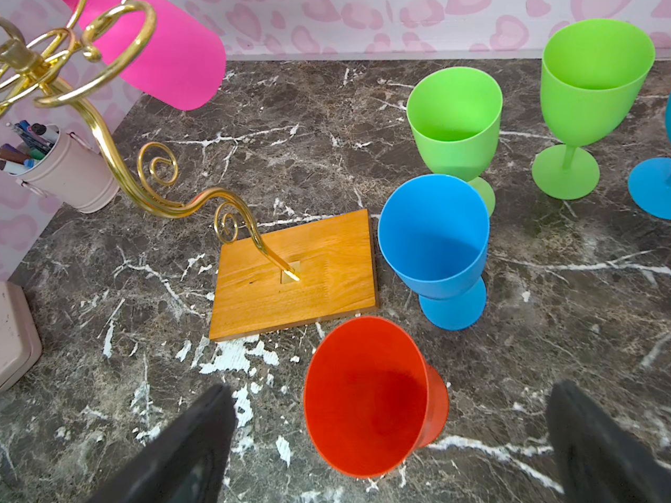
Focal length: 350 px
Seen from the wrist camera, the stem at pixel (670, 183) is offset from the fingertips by 31 cm to the right.
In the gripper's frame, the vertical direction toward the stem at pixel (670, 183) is down.
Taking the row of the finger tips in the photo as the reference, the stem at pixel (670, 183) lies above it.
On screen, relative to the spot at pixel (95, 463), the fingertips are higher.
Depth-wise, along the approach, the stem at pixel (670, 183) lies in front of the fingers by 29 cm.
